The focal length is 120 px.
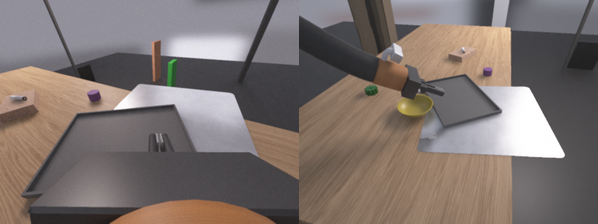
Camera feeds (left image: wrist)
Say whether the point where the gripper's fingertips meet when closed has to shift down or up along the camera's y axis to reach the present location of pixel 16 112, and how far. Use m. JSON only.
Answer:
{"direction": "up", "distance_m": 0.036}

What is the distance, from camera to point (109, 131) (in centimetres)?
28.2

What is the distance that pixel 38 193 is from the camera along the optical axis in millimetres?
175

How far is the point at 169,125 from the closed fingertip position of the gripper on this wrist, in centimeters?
13.5

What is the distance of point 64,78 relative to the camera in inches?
23.92

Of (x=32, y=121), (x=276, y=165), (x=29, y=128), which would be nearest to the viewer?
(x=276, y=165)

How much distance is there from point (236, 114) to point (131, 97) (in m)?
0.316

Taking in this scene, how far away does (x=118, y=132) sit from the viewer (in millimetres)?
277

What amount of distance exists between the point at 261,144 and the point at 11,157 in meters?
0.512

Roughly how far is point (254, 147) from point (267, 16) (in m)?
2.665

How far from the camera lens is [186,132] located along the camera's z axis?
254mm

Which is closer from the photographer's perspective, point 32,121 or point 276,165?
point 276,165

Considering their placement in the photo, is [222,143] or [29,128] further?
[29,128]

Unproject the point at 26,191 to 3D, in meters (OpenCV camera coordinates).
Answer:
(-0.187, 0.121, 0.179)

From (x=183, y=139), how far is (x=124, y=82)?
2.667 metres

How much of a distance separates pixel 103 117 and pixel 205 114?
279 millimetres

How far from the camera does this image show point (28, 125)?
0.323 meters

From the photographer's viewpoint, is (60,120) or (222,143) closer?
(222,143)

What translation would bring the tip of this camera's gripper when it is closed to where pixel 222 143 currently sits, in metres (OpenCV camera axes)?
(0.138, 0.027, 0.084)

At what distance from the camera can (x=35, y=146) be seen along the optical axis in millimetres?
263

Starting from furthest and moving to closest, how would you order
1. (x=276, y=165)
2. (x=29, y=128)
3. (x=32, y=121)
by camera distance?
(x=32, y=121) → (x=29, y=128) → (x=276, y=165)

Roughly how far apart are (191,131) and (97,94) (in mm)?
319

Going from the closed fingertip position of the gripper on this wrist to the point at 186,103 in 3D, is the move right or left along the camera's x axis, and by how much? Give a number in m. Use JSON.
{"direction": "right", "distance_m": 0.103}

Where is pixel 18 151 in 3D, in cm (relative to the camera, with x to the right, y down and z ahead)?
(-28.4, 8.6, 25.5)

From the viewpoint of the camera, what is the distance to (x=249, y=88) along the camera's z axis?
86.93 inches

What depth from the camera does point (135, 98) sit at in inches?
15.98

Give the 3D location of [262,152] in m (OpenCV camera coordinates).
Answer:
(0.215, 0.076, 0.223)
